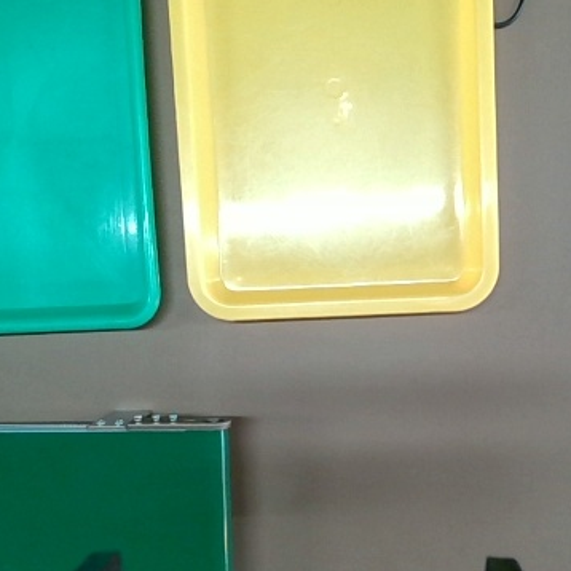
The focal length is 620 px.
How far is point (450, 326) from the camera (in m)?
0.550
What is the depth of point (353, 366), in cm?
55.5
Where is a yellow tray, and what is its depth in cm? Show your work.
Pixel: (337, 80)
Endpoints: (178, 141), (494, 133)
Size in pixels = sqrt((494 - 178)^2 + (141 - 133)^2) = 316 px
Real size ≈ 26.4 cm
Depth = focal length * real size / size in pixels = 620 * 26.4 / 316 = 51.8 cm
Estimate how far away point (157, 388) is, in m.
0.560
